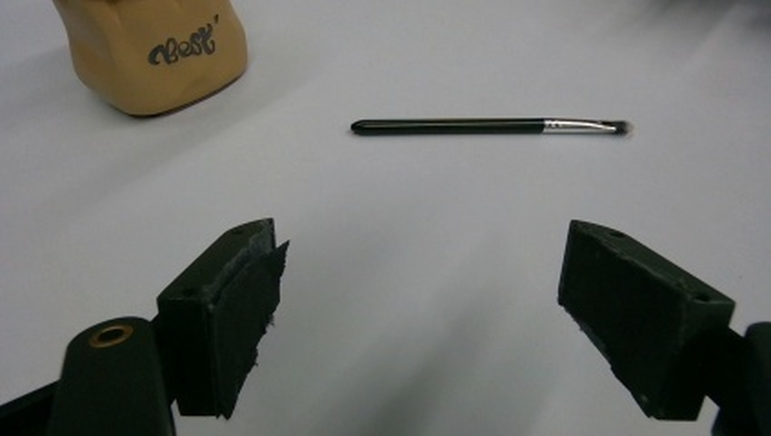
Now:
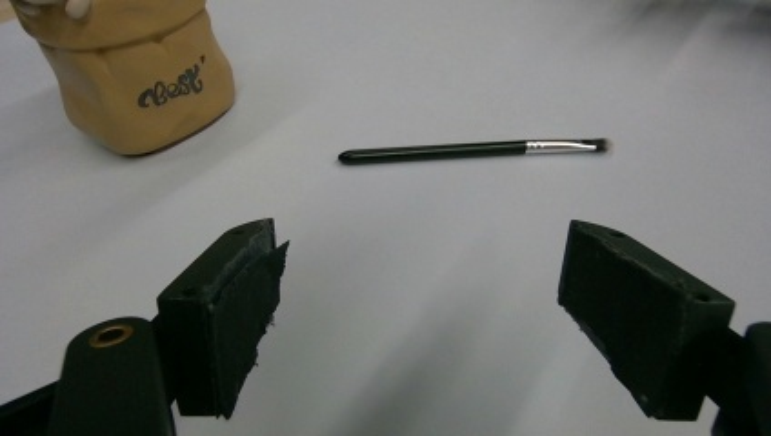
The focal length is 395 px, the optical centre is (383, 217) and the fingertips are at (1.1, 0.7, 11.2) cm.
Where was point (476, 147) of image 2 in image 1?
[493, 122]
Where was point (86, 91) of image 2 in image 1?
[95, 42]
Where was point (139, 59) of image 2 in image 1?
[151, 11]
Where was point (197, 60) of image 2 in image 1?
[210, 19]
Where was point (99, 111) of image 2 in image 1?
[107, 66]
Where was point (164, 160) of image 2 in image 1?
[171, 123]
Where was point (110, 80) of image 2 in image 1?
[120, 32]
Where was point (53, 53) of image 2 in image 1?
[64, 2]
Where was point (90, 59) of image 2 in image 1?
[101, 7]
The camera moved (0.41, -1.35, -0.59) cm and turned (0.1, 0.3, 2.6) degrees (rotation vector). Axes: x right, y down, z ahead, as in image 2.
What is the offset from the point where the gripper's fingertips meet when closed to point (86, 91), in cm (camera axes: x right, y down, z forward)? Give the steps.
In image 1: (95, 42)
Lens distortion: small
Corrected for the turn = (95, 42) rotated by (-0.1, -0.3, -2.6) degrees = (84, 55)
Shift in y = 55 - 91 = -36 px
Pixels from centre = 55 - 217 = -162 px
Depth = (focal length × move down - pixels from centre × move ahead) / shift = (395 × (-1.35) - (-162) × (-0.59)) / (-36) = (-533.25 - 95.58) / (-36) = -628.83 / (-36) = 17.5 cm
Right of the camera = (x - centre x) × depth / focal length = (86 - 383) × 17.5 / 395 = -13.2 cm
Down from the camera = (y - centre y) × depth / focal length = (91 - 217) × 17.5 / 395 = -5.6 cm
Offset = (right, down, depth) - fingertips = (-13.2, -5.6, 17.5) - (1.1, 0.7, 11.2) = (-14.3, -6.3, 6.3) cm
Between the fingers? no
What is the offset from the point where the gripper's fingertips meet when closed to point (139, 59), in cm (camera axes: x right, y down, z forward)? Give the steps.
In image 1: (151, 11)
Lens distortion: small
Corrected for the turn = (151, 11) rotated by (-0.1, -0.3, -2.6) degrees = (139, 22)
Shift in y = 22 - 59 = -37 px
Pixels from centre = 22 - 217 = -195 px
Depth = (focal length × move down - pixels from centre × move ahead) / shift = (395 × (-1.35) - (-195) × (-0.59)) / (-37) = (-533.25 - 115.05) / (-37) = -648.3 / (-37) = 17.5 cm
Right of the camera ≈ -11.0 cm
Down from the camera ≈ -7.1 cm
Offset = (right, down, depth) - fingertips = (-11.0, -7.1, 17.5) - (1.1, 0.7, 11.2) = (-12.1, -7.8, 6.3) cm
Between the fingers? no
